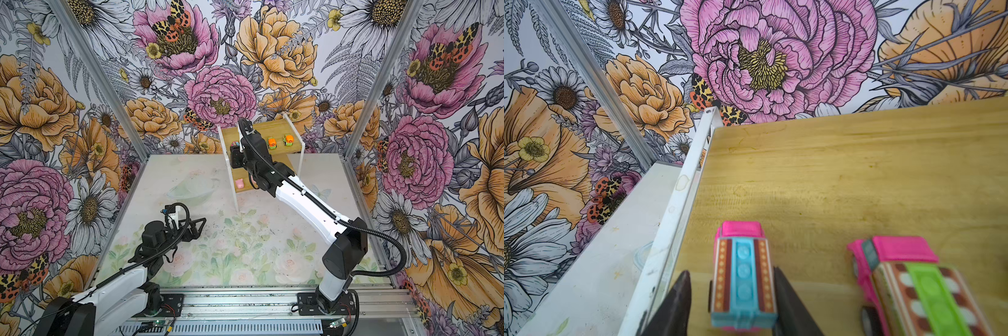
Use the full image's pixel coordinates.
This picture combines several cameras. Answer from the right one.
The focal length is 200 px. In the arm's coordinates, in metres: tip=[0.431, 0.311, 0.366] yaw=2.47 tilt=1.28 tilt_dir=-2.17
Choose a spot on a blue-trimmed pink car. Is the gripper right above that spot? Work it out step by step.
Blue-trimmed pink car: at (742, 264)
Where the gripper would land: (728, 280)
Gap right in the image ≈ 0.008 m
Gap up in the image ≈ 0.003 m
Image right, in the arm's axes = (cos(yaw), sin(yaw)) = (cos(2.47), sin(2.47)) = (-0.783, 0.622)
Image up, in the arm's axes = (-sin(yaw), cos(yaw)) = (-0.622, -0.783)
Move = gap right * image right + gap up * image up = 0.008 * (-0.783, 0.622) + 0.003 * (-0.622, -0.783) = (-0.008, 0.003) m
Target = tip + move = (0.431, 0.311) + (-0.008, 0.003) = (0.423, 0.314) m
Distance to move = sqrt((-0.008)^2 + 0.003^2) = 0.009 m
Lined up (within 0.02 m)? 0.009 < 0.02, so yes
